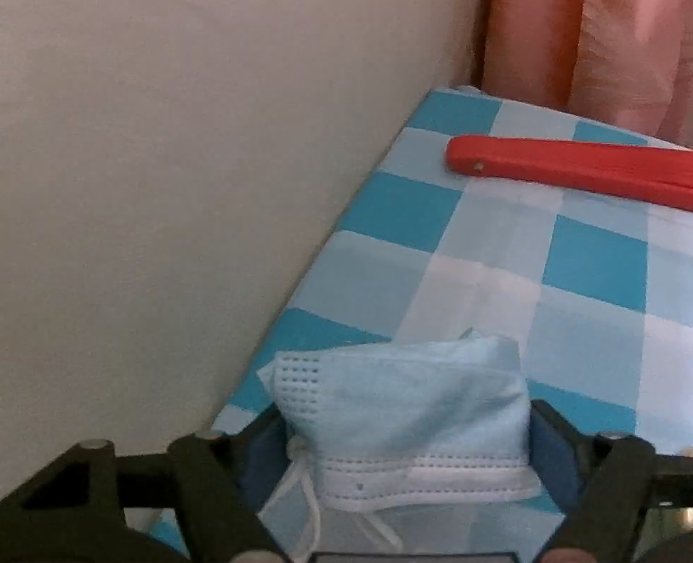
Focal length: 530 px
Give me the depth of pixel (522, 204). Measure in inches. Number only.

11.4

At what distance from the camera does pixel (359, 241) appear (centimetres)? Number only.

27.7

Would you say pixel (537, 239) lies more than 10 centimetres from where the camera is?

Yes

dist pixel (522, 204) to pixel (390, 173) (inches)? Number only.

3.2

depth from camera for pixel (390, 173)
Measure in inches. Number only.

12.5

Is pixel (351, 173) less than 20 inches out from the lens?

Yes

